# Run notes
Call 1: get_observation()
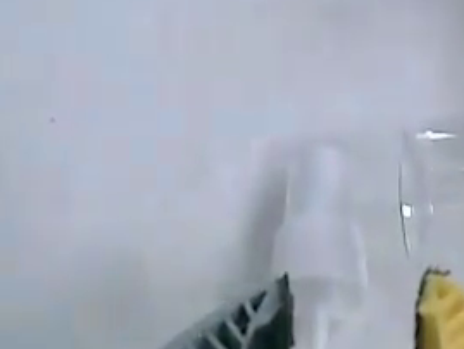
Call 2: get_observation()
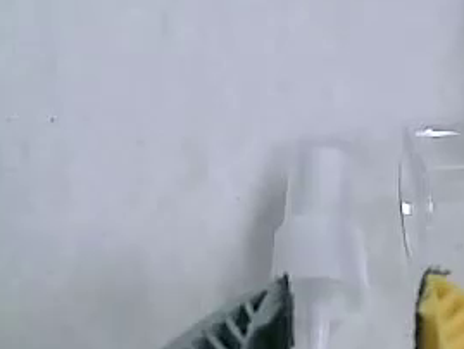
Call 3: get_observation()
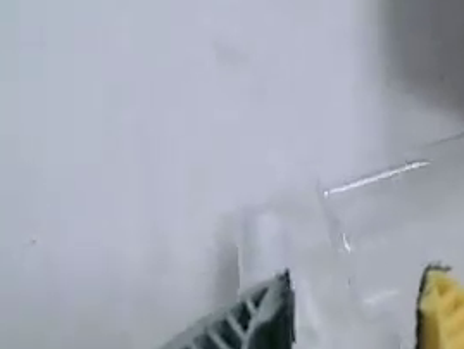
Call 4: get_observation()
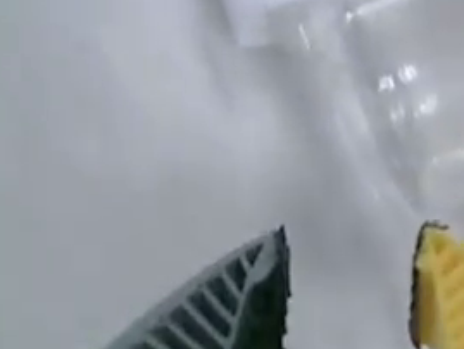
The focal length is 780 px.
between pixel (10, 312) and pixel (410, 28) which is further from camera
pixel (10, 312)

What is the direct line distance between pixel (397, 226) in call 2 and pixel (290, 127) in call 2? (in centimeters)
about 4.6 cm

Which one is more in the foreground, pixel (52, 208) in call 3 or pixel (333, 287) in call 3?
pixel (333, 287) in call 3

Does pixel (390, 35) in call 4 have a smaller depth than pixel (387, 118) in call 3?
yes

